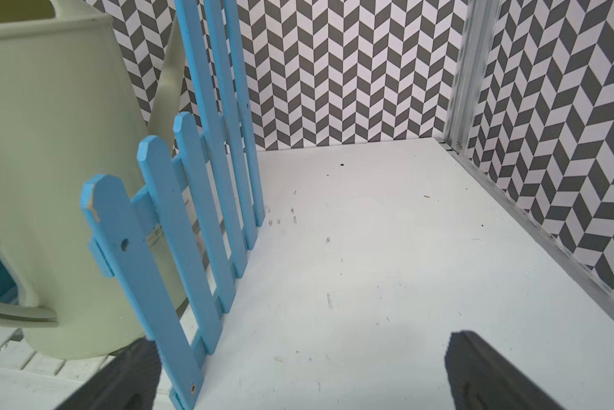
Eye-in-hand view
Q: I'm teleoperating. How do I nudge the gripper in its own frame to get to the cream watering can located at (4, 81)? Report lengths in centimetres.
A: 13.2 centimetres left, then 6.1 centimetres up, then 7.9 centimetres forward
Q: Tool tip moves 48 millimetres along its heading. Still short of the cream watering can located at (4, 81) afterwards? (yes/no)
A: yes
